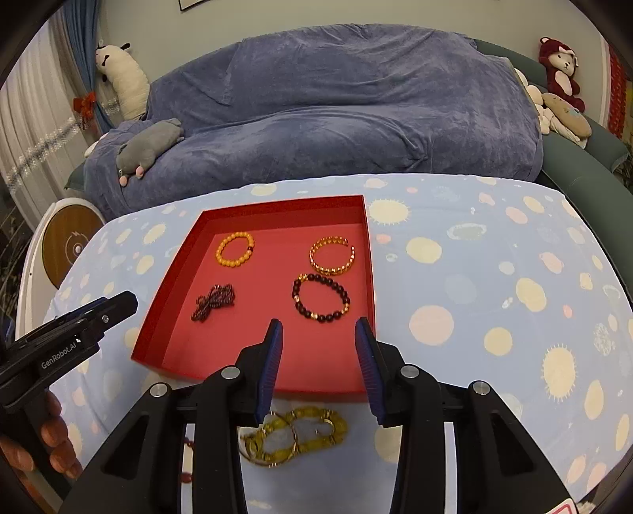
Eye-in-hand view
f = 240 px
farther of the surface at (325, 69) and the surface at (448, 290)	surface at (325, 69)
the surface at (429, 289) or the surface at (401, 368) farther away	surface at (429, 289)
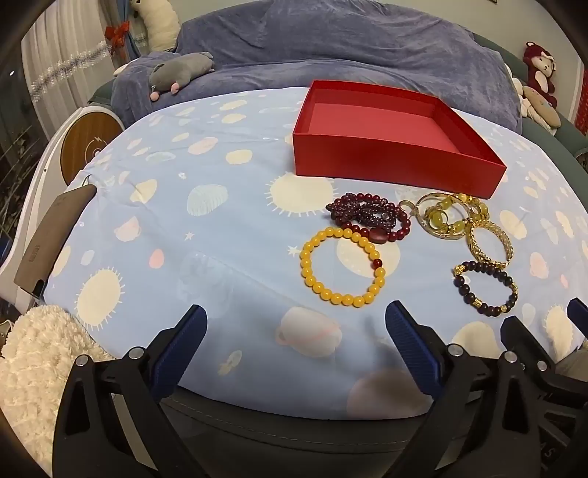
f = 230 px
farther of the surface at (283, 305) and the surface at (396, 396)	surface at (283, 305)
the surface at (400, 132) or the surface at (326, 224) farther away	surface at (400, 132)
